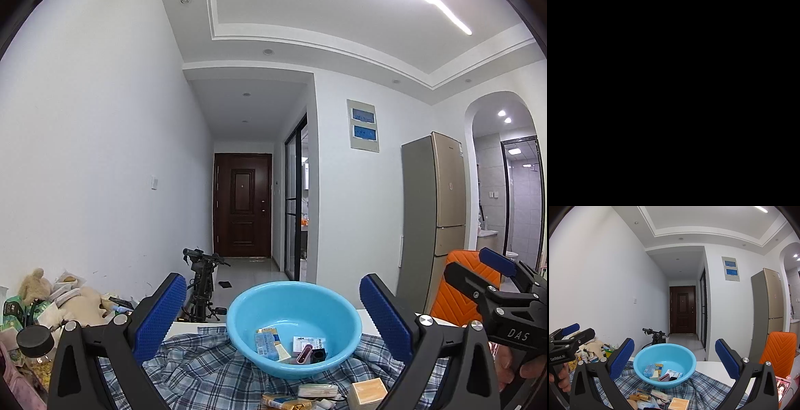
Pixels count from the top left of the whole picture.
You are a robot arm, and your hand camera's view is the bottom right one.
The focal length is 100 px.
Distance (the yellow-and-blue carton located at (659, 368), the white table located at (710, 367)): 33.2 centimetres
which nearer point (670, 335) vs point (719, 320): point (719, 320)
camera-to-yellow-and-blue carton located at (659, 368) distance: 47.3 centimetres
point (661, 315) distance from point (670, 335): 136.8 centimetres
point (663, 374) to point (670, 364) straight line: 9.1 centimetres
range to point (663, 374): 44.6 centimetres
